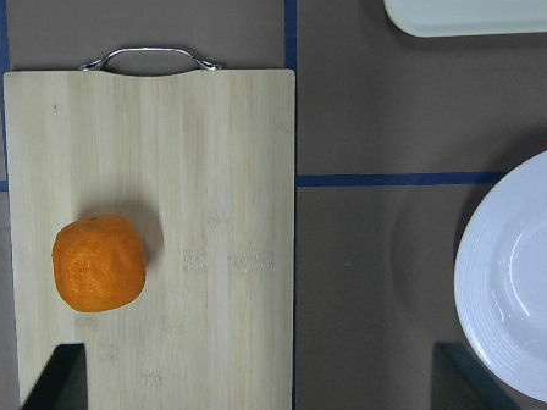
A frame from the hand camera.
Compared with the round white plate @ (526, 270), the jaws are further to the left in the image.
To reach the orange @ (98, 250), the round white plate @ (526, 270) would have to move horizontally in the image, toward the left.
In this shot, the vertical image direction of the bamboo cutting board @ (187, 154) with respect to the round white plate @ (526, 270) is up.
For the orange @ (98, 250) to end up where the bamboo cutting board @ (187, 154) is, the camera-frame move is 2.5 inches to the right, 2.8 inches up and 2.2 inches forward.
